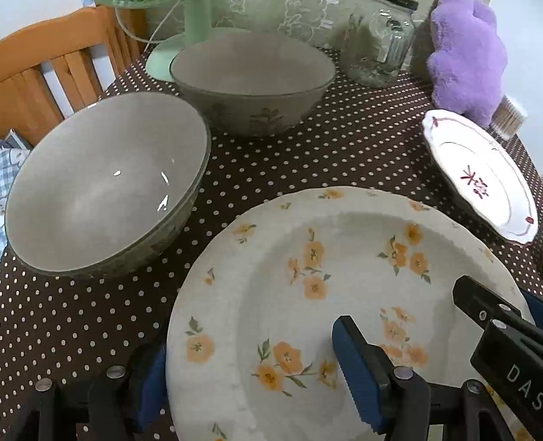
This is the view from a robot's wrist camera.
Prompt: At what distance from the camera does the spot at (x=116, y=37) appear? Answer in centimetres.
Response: around 31.7 centimetres

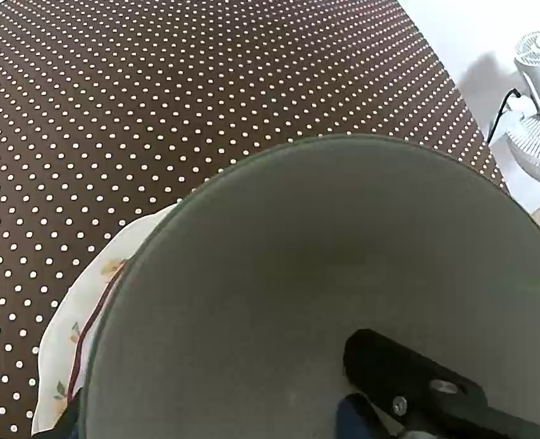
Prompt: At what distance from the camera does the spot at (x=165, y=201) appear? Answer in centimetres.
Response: around 22.3 centimetres

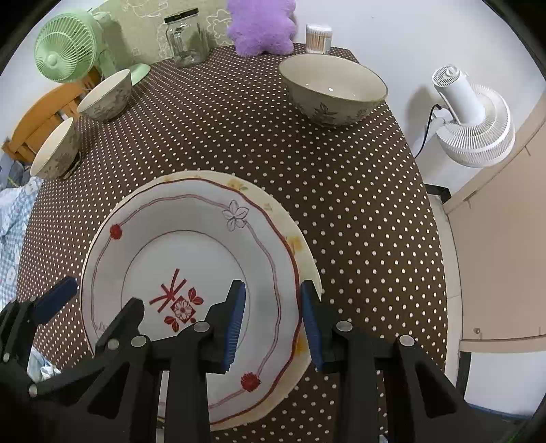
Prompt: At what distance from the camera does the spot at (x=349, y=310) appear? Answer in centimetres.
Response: around 15.8 centimetres

